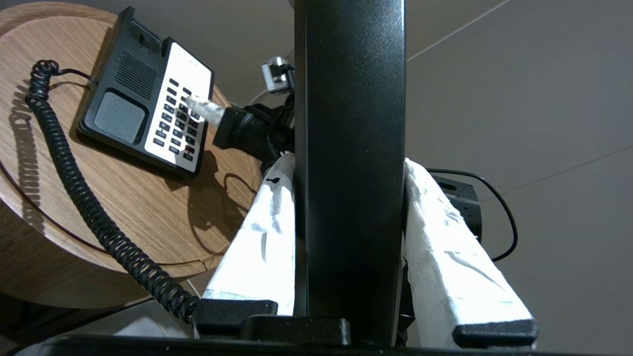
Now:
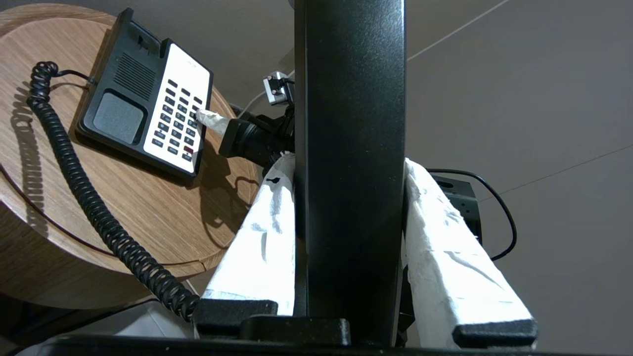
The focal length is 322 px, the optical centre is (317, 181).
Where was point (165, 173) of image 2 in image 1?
[166, 172]
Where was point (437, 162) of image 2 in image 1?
[438, 162]
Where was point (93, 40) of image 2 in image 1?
[94, 38]
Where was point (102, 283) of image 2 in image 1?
[102, 283]
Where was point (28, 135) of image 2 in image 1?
[27, 133]
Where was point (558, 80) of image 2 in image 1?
[560, 80]
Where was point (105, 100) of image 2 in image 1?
[106, 99]
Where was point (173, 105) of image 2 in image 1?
[174, 104]
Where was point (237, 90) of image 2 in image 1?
[238, 89]
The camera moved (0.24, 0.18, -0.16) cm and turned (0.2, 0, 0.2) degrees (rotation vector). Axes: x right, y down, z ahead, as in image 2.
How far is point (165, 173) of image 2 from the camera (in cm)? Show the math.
Match in image 1: (166, 172)
Lens distortion: small
Without the rotation = (166, 172) rotated by (-0.2, 0, -0.2) degrees = (166, 174)
Disparity in x = 166 - 165 = 1 px, too small to triangulate
Estimated depth ~ 45.9 cm
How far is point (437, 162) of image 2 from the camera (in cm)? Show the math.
Match in image 1: (438, 162)
Lens distortion: small
Without the rotation = (438, 162) rotated by (-0.2, 0, -0.2) degrees = (438, 163)
Disparity in x = 438 - 437 = 1 px, too small to triangulate
Estimated depth ~ 101.4 cm
